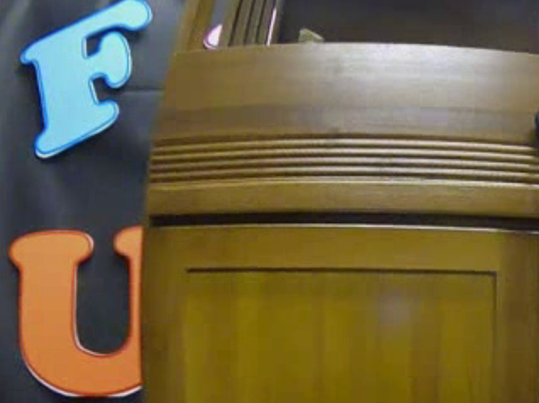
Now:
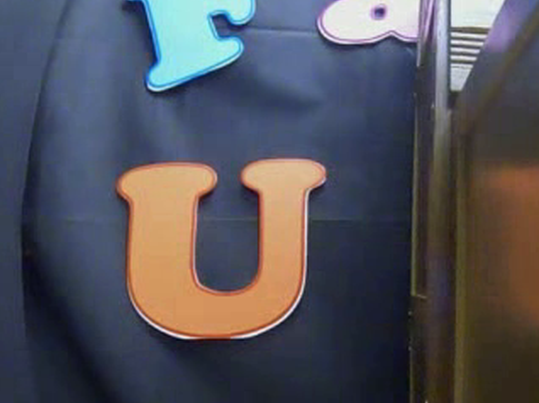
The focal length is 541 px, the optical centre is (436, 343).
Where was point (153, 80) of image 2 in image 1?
[40, 147]
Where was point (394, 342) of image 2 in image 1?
hidden
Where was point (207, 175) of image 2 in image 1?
[85, 242]
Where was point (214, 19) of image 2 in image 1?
[94, 82]
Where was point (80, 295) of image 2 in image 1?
out of view
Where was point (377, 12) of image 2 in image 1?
hidden
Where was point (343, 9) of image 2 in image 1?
hidden
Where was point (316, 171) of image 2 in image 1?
hidden
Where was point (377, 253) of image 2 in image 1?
hidden
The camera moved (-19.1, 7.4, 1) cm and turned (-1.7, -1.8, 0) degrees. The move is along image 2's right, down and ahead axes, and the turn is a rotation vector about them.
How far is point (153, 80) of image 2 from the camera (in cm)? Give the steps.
Same point in image 1: (40, 147)
Lens distortion: too large to triangulate
Depth by eye ~ 64.8 cm
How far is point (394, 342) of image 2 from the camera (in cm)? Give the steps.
Same point in image 1: hidden, so can't triangulate
Depth by eye ~ 75.1 cm
